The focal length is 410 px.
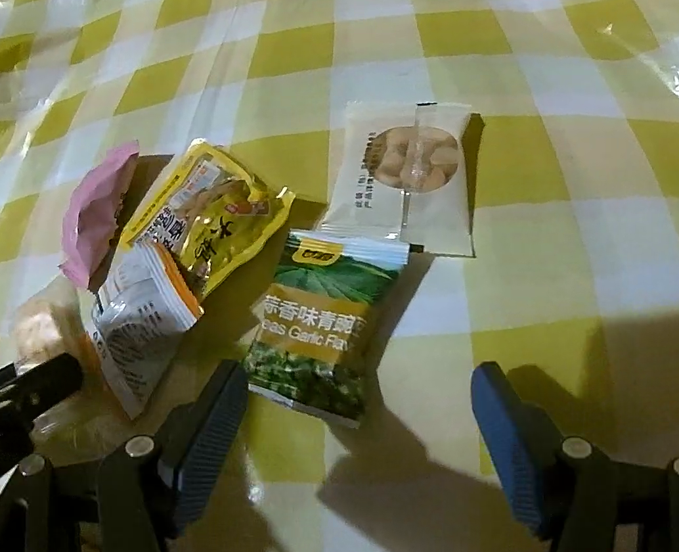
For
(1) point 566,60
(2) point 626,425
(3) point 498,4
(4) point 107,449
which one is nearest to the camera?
(2) point 626,425

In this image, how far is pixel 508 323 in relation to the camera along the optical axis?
14.6 centimetres

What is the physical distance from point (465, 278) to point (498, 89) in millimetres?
116

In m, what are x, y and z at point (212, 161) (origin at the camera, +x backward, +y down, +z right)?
(-0.199, -0.059, -0.067)

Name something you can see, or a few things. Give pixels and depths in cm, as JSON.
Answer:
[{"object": "pink wrapped candy", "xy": [95, 216], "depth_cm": 19.0}, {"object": "white-and-orange sachet", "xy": [144, 321], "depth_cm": 14.8}, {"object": "yellow snack pouch", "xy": [210, 209], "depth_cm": 17.3}, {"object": "green garlic pea packet", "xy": [325, 315], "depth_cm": 14.8}]

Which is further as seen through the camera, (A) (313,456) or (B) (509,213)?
(B) (509,213)

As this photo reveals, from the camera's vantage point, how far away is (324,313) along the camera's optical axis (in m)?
0.148

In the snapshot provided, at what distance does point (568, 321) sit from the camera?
0.140m

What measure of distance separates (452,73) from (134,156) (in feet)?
0.608

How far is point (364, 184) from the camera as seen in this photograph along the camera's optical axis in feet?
0.553

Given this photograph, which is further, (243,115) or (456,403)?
(243,115)

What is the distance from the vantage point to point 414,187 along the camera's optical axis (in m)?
0.164

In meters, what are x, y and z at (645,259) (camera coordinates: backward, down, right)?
(-0.142, -0.006, 0.135)

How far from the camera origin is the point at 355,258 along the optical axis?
156 millimetres

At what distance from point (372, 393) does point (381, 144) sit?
0.107m

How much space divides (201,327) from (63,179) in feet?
0.591

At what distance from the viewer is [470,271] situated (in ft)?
0.514

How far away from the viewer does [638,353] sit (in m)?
0.128
